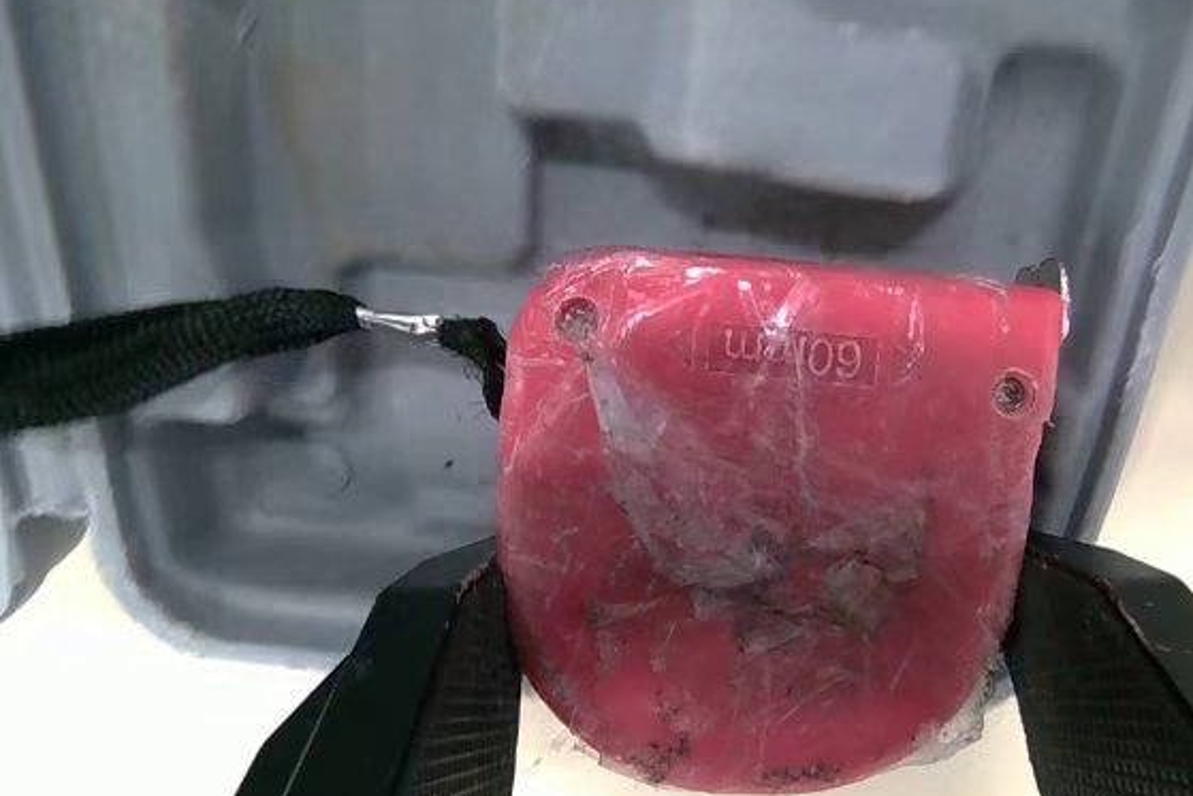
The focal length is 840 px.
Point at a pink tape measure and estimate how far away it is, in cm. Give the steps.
Pixel: (782, 506)
Endpoints: (745, 792), (791, 263)
Size in pixels = sqrt((791 - 745)**2 + (792 - 263)**2) = 531 px
Real size ~ 5.6 cm
Distance = focal length * real size / size in pixels = 840 * 5.6 / 531 = 8.9 cm
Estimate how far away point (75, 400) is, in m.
0.086
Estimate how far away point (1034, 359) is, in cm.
8.2
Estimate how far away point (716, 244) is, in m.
0.098
